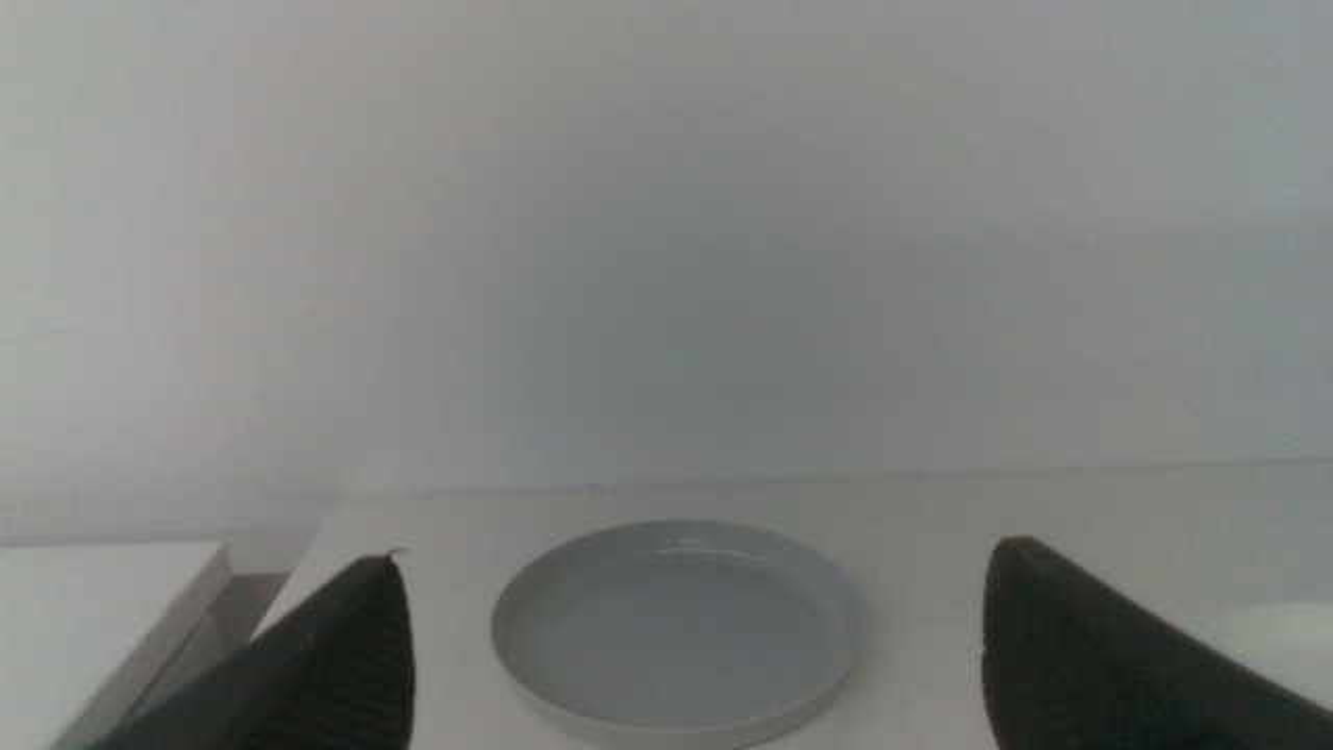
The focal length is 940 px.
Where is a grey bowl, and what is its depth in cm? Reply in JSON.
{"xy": [677, 628], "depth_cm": 48.1}
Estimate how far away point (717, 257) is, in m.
0.603
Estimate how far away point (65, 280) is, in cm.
59.2
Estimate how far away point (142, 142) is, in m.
0.567
